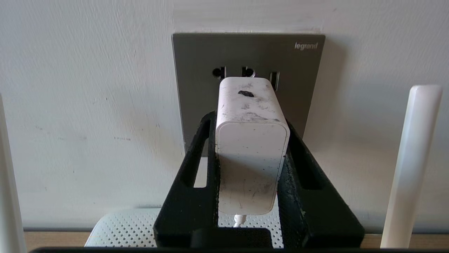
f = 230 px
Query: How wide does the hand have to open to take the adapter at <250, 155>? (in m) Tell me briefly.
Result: The real width of the adapter at <250, 155> is roughly 0.030 m.
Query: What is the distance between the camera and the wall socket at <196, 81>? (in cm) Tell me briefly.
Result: The z-distance from the camera to the wall socket at <196, 81> is 15.7 cm.
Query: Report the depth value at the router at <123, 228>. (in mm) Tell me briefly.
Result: The distance from the camera to the router at <123, 228> is 207 mm.
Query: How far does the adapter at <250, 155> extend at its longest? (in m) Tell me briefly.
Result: The estimate for the length of the adapter at <250, 155> is 0.074 m.
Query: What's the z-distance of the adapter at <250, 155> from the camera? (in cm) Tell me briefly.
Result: From the lens, the adapter at <250, 155> is about 9.9 cm away.
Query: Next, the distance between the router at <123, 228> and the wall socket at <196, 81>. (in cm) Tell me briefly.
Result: distance from the router at <123, 228> to the wall socket at <196, 81> is roughly 15.1 cm
